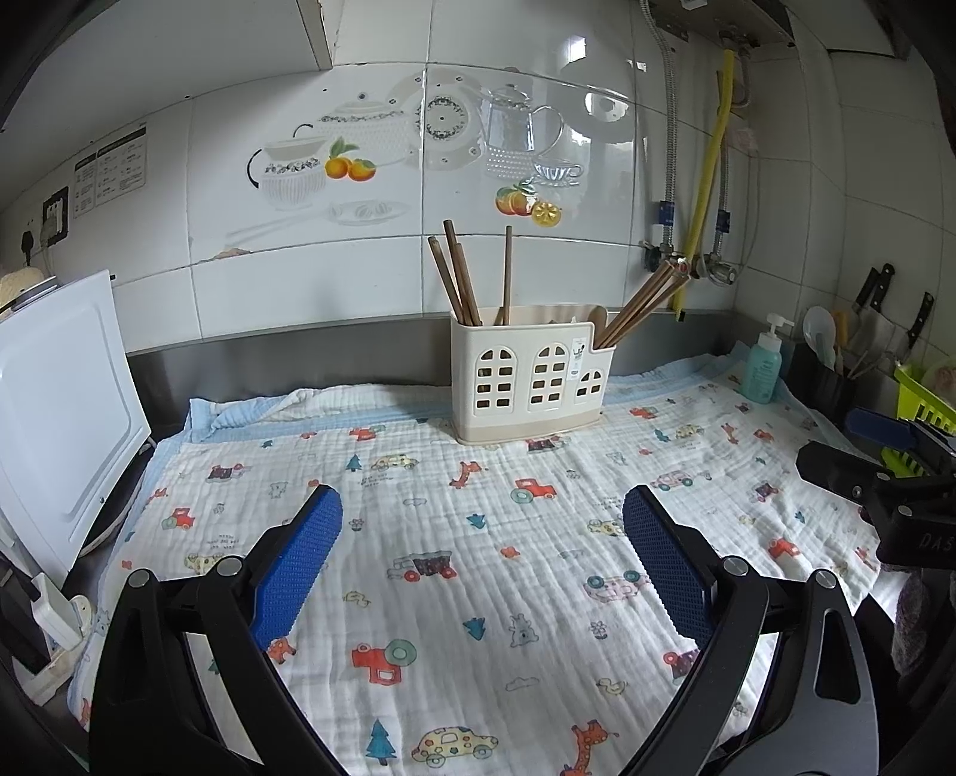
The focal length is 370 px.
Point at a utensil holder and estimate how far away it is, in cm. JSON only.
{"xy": [529, 378], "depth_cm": 39.6}
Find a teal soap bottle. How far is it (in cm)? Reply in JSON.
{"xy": [765, 359], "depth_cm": 50.1}
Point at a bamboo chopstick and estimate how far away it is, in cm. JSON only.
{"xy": [453, 292], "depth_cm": 33.0}
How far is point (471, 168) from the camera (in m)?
0.423
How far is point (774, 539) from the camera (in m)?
0.256
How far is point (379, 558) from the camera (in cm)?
26.9
